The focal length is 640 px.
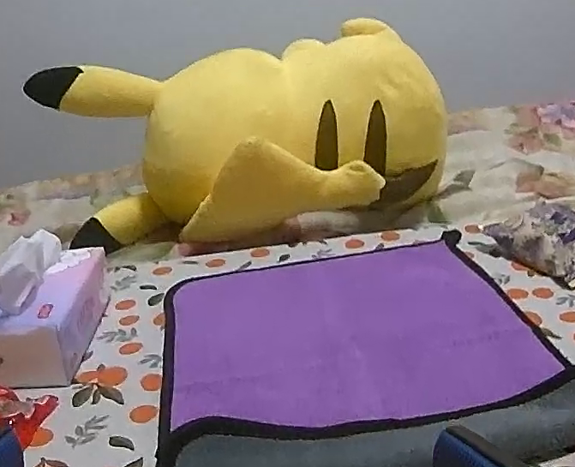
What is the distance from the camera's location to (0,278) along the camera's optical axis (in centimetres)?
43.8

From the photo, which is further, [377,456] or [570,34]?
[570,34]

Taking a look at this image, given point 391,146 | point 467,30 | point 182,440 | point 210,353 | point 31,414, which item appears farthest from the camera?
point 467,30

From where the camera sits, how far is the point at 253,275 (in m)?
0.624

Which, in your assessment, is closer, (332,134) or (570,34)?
(332,134)

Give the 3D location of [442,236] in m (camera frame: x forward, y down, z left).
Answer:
(0.672, 0.002, -0.166)

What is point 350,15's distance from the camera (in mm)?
1757

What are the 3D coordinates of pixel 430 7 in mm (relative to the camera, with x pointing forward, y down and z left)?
(1769, -667, -427)

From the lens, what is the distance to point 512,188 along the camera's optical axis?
0.839m

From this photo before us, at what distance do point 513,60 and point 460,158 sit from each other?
107.5cm

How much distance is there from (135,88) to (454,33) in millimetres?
1331

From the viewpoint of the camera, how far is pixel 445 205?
816 millimetres

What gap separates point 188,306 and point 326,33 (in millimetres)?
1375

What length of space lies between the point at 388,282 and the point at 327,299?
6.2 cm

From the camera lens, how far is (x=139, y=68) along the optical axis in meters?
1.737

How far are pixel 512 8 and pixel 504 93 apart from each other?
0.272 metres

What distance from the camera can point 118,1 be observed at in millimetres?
1660

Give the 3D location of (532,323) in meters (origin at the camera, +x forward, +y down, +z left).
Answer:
(0.490, 0.070, -0.200)

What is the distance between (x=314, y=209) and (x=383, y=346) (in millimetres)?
274

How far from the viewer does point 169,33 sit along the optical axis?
171.2cm

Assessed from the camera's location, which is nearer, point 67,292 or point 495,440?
point 495,440

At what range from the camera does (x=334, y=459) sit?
1.117 ft

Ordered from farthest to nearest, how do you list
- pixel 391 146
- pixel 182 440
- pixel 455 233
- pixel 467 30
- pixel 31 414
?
pixel 467 30
pixel 391 146
pixel 455 233
pixel 31 414
pixel 182 440
